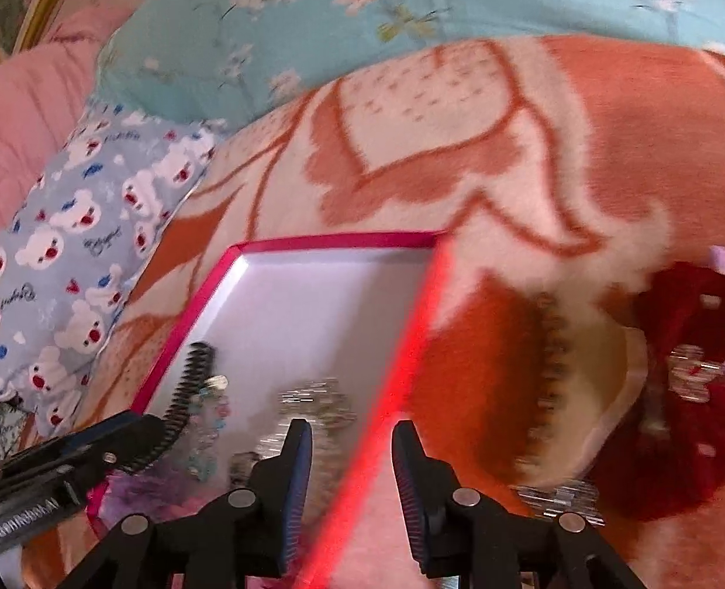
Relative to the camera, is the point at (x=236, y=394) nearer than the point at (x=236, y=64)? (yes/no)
Yes.
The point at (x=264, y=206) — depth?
391 millimeters.
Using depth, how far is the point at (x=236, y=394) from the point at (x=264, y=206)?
229 millimeters.
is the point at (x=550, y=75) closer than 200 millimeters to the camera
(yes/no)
No.
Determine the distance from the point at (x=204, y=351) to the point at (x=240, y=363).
39 millimeters.
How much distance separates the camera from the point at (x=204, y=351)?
274 millimeters.
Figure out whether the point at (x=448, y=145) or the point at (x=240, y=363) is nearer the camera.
The point at (x=240, y=363).
